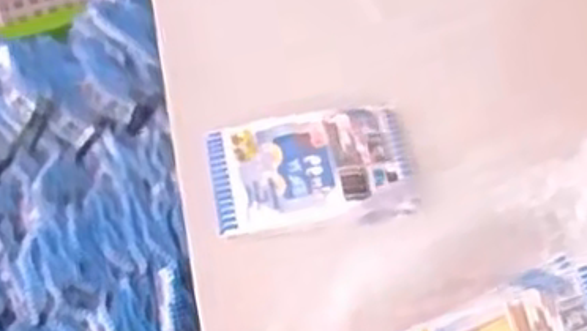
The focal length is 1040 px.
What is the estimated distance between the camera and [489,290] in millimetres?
519

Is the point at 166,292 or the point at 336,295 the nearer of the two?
the point at 336,295

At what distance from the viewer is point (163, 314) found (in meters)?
0.718

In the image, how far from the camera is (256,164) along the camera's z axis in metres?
0.559

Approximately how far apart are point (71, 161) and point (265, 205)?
11.91 inches

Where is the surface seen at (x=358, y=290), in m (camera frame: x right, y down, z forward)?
(0.033, 0.064, 0.526)

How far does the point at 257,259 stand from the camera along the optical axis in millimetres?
538

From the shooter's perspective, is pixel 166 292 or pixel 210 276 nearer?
pixel 210 276

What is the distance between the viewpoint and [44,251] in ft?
2.435

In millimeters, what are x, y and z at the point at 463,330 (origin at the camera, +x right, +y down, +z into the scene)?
(82, 80, 500)

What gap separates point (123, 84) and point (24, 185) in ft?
0.361

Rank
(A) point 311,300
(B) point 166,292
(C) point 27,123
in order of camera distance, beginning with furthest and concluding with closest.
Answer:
(C) point 27,123, (B) point 166,292, (A) point 311,300

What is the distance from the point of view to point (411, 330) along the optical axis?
51.3 cm

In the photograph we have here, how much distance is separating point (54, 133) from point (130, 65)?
0.080 m

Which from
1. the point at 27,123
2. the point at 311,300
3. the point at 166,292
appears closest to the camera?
the point at 311,300

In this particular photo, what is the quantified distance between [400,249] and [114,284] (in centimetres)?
27.1

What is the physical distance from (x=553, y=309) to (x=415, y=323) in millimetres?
72

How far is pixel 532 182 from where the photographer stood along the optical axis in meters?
0.545

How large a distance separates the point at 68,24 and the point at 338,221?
16.01 inches

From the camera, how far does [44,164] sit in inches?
31.61

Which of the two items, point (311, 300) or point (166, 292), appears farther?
point (166, 292)

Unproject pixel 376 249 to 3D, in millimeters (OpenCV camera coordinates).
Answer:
(43, 44, 539)

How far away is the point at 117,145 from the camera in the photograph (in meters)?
0.807
